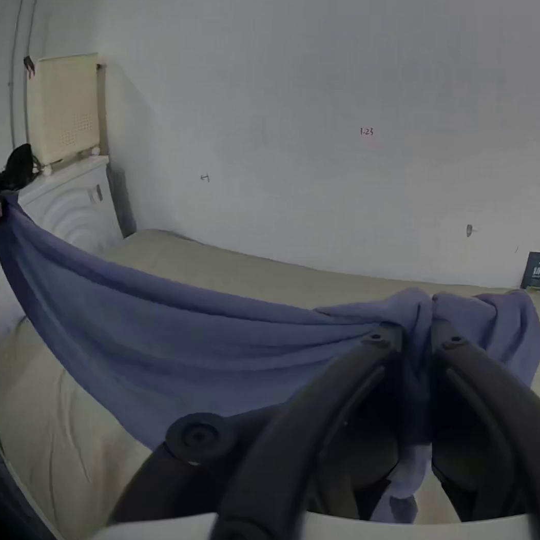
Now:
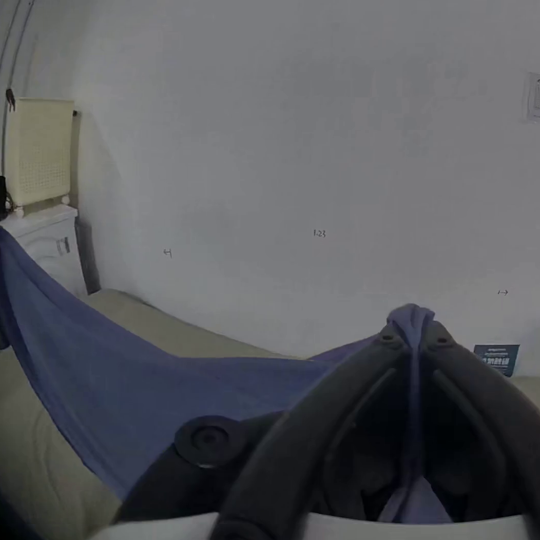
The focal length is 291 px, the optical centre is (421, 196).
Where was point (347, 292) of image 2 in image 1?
[396, 195]
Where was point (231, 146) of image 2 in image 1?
[267, 53]
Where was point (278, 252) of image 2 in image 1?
[322, 156]
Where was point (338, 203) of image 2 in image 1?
[384, 98]
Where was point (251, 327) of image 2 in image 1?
[294, 244]
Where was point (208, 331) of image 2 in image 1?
[248, 255]
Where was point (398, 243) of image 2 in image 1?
[449, 137]
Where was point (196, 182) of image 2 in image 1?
[232, 97]
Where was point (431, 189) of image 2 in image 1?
[483, 79]
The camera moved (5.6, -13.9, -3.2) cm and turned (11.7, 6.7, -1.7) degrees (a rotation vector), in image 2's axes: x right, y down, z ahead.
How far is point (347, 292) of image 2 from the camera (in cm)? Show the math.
Match in image 1: (396, 195)
Lens distortion: too large to triangulate
Depth: about 88.0 cm
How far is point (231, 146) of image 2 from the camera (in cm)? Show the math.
Match in image 1: (267, 53)
Lens distortion: too large to triangulate
Depth: about 79.1 cm
